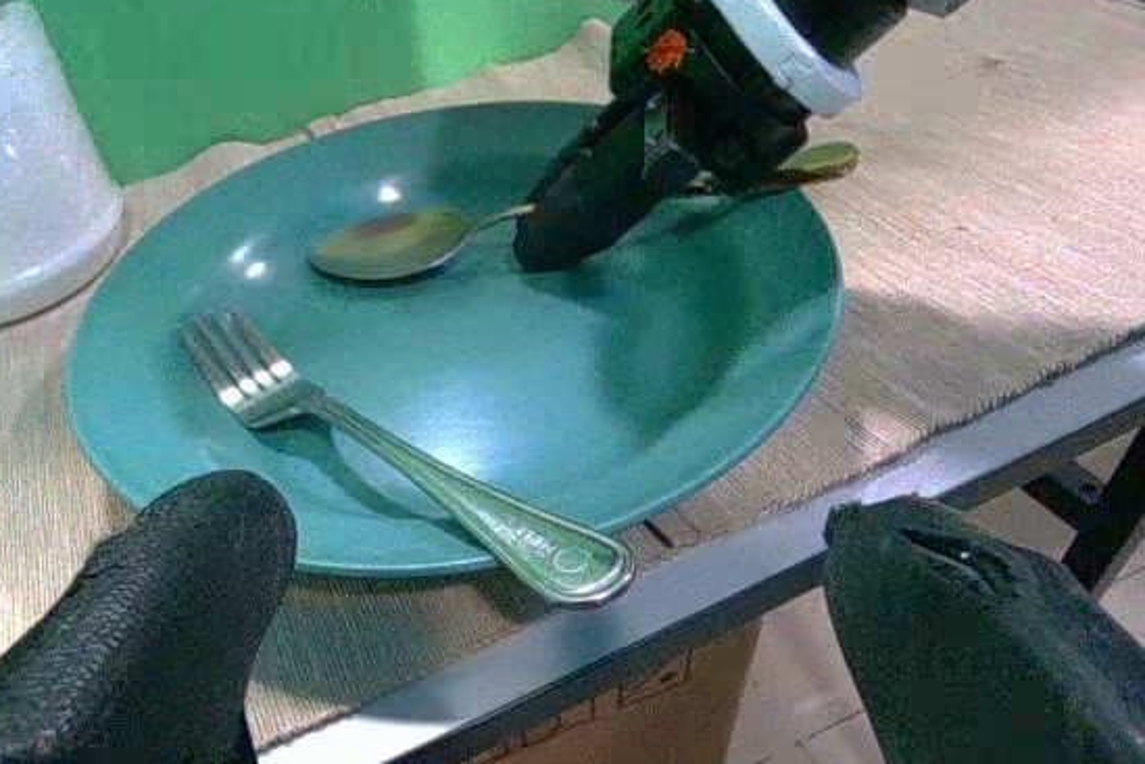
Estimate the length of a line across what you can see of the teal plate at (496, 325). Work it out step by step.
True size ≈ 21.6 cm
Endpoints: (79, 444), (828, 231)
Apparent size = √((828 - 79)² + (444 - 231)²) = 779 px
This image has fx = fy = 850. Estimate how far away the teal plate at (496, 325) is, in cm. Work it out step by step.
Depth = focal length × true size / apparent size = 850 × 21.6 / 779 = 23.6 cm
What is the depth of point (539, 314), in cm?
28.9
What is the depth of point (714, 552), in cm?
22.4
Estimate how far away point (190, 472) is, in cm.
22.9
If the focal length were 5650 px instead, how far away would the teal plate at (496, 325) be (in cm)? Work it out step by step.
Depth = focal length × true size / apparent size = 5650 × 21.6 / 779 = 156.7 cm
